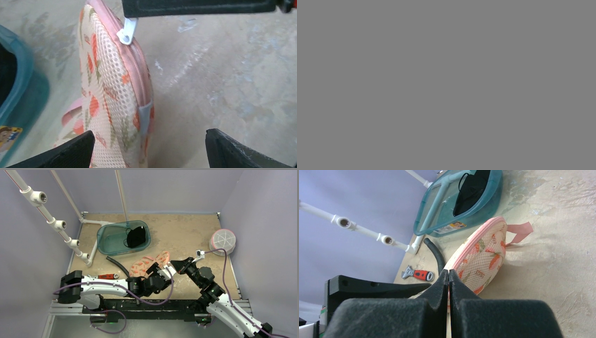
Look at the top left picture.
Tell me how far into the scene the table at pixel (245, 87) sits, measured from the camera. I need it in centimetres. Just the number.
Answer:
28.1
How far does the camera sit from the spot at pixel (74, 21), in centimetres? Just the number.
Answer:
43.3
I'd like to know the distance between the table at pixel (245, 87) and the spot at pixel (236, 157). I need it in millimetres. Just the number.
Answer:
216
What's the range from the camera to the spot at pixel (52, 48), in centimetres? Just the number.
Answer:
42.8
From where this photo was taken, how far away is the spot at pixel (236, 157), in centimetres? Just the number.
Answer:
9.1
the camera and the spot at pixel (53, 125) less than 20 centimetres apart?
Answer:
No.
